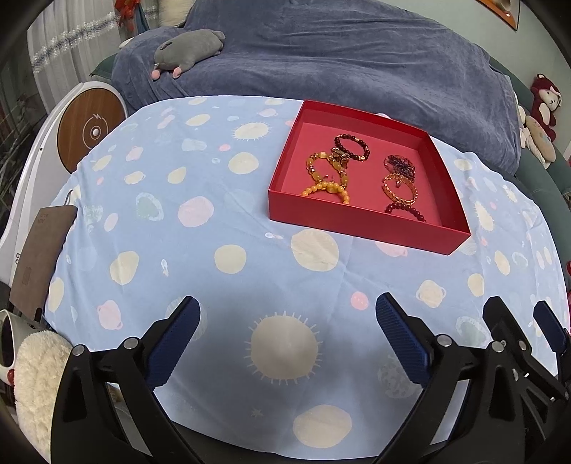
Given pixel (390,162) and pixel (158,224), return the one farther from the camera. Use a full sentence. Depth comparison of pixel (390,162) and pixel (158,224): the farther is pixel (390,162).
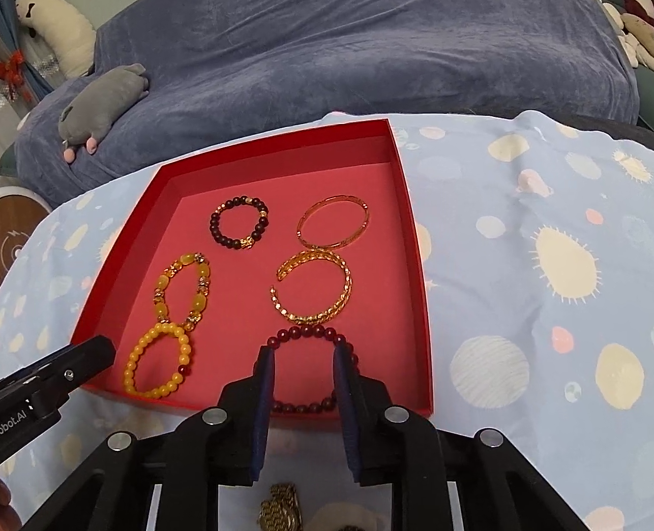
Given pixel (267,497) and pixel (284,253), return the one farther from the camera. Use a full sentence. Depth comparison of pixel (267,497) and pixel (284,253): the farther is pixel (284,253).
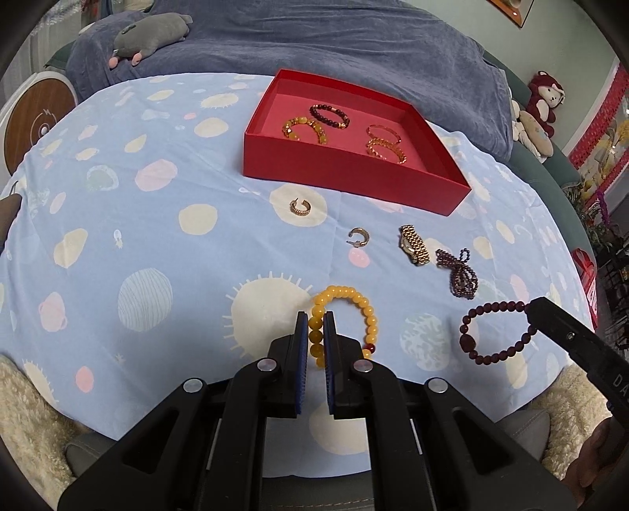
Given pixel (425,344) and pixel (123,295), return the one farther from the camera. Use a full sentence. Depth comparison of pixel (425,344) and pixel (123,295): the farther is pixel (425,344).
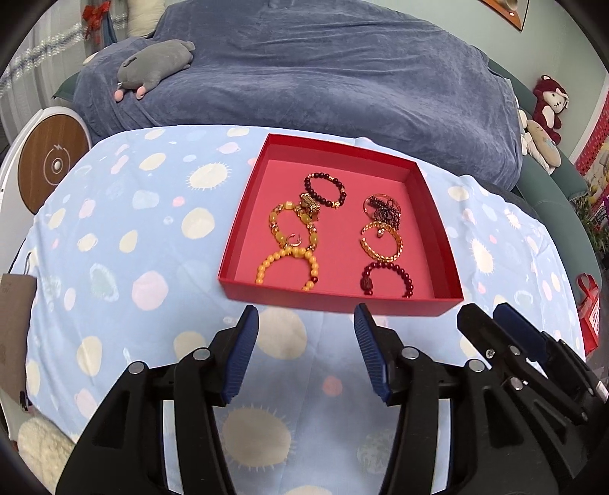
Given pixel (302,83) and pixel (427,351), return the one farther from the camera. Use a full sentence. Depth comparison of pixel (302,83) and pixel (427,351): the farther is pixel (302,83).
